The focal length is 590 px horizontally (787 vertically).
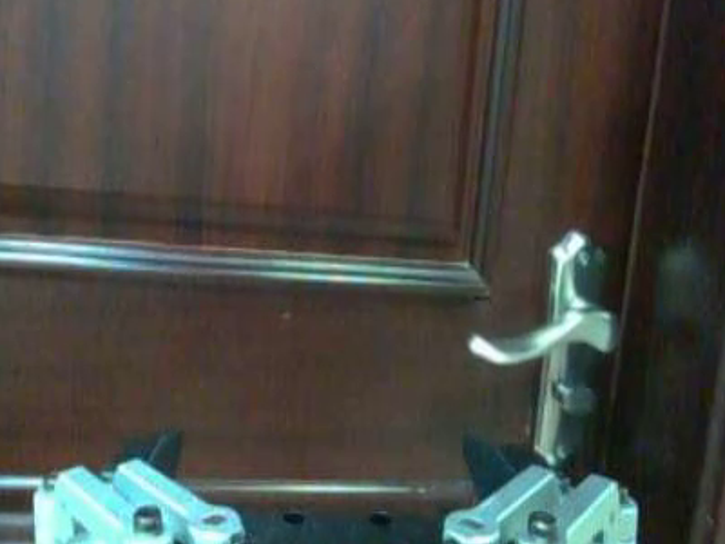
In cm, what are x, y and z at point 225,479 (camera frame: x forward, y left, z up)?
(44.4, 10.6, -11.9)

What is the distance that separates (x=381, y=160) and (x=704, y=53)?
224mm

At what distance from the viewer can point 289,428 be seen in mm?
448

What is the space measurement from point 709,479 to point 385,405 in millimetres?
218

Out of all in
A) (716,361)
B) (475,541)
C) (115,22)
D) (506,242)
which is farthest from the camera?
(506,242)

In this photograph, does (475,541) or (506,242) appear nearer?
(475,541)

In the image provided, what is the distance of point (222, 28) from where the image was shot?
1.290ft

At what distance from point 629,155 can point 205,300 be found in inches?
13.12

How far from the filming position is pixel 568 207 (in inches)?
18.53

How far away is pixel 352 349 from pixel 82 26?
257 mm

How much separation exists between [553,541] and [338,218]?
0.32 meters

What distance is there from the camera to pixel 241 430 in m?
0.44

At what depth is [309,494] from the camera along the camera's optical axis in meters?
0.46

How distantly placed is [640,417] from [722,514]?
0.07m

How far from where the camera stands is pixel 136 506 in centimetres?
13.2

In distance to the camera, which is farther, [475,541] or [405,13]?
[405,13]

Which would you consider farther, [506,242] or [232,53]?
[506,242]

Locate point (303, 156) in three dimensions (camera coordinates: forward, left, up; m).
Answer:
(0.420, 0.043, 0.062)

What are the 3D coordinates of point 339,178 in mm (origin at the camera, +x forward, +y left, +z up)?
(428, 18, 51)

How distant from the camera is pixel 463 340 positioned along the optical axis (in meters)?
0.47

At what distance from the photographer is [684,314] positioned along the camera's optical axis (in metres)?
0.44

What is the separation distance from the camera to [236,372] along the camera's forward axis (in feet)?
1.42

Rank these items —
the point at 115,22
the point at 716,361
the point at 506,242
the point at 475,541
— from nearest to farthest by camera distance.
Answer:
1. the point at 475,541
2. the point at 115,22
3. the point at 716,361
4. the point at 506,242
